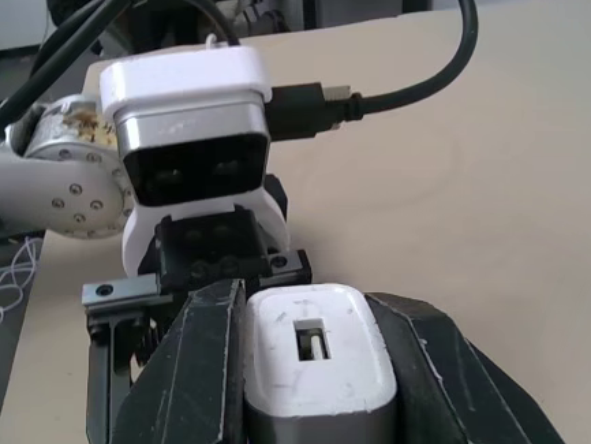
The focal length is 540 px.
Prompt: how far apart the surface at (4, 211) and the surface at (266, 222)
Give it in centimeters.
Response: The straight-line distance between the surface at (4, 211) and the surface at (266, 222) is 13.1 cm.

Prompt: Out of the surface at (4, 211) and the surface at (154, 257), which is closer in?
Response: Of the surface at (4, 211) and the surface at (154, 257), the one in front from the camera's view is the surface at (154, 257).

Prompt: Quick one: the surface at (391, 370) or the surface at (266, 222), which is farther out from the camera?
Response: Ranking the surface at (266, 222) and the surface at (391, 370) by depth, the farther comes out as the surface at (266, 222).

